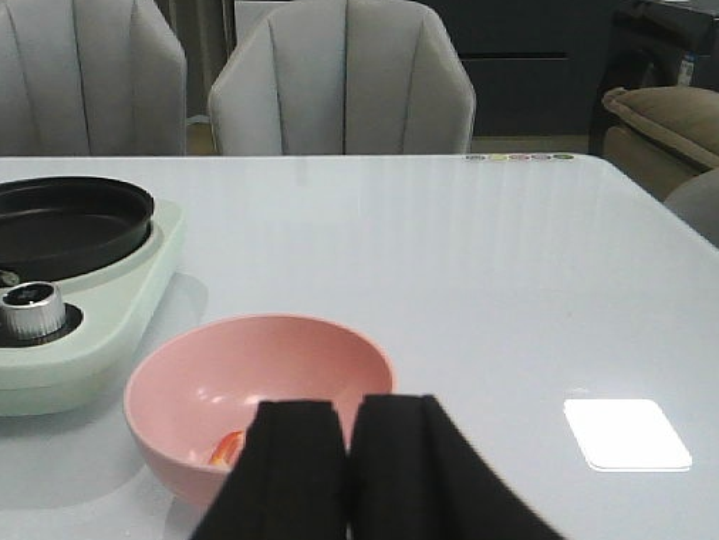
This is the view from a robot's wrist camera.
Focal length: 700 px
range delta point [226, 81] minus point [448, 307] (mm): 696
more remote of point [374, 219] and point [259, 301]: point [374, 219]
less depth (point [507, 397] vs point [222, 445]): point [222, 445]
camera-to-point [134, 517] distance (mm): 344
